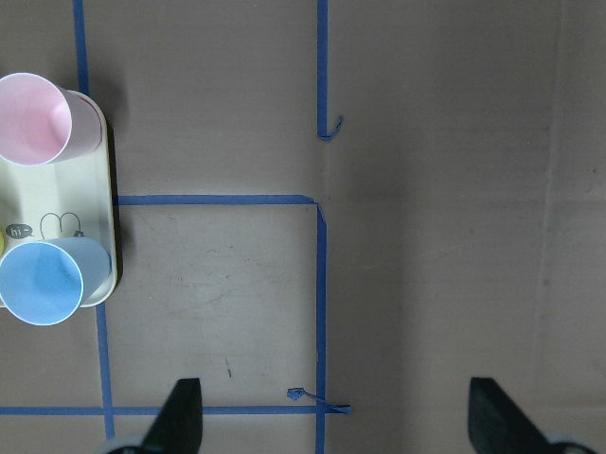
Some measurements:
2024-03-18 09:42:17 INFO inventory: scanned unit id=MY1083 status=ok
**I want to know how far the blue cup near (43,282) is from the camera. Tell me briefly.**
0.436 meters.

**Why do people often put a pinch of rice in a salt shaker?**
The rice soaks up moisture, which helps keep the salt from clumping.

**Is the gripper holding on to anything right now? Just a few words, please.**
No, nothing at all

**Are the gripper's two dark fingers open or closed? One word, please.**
Open

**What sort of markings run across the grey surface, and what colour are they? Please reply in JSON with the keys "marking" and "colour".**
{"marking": "straight tape lines", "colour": "blue"}

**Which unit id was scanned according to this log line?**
The scanned unit id was MY1083.

**Is the point at (174,258) less than 0.3 meters away from where the picture was taken? True or false?**
False

